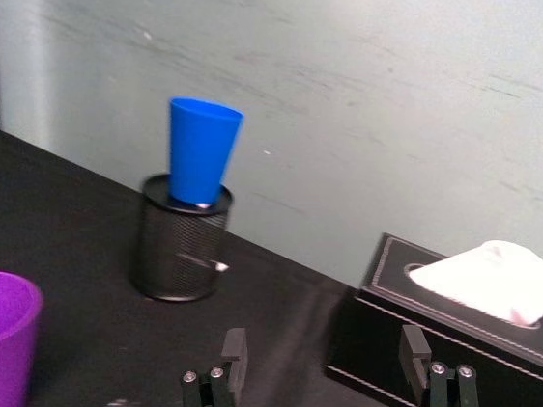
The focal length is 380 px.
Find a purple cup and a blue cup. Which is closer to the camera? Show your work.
Purple cup: pixel (14, 300), depth ≈ 22.2 cm
Blue cup: pixel (203, 126), depth ≈ 30.1 cm
Depths: 22.2 < 30.1
Answer: purple cup
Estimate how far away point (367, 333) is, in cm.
30.1
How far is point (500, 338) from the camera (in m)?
0.279
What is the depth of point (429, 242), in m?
0.679
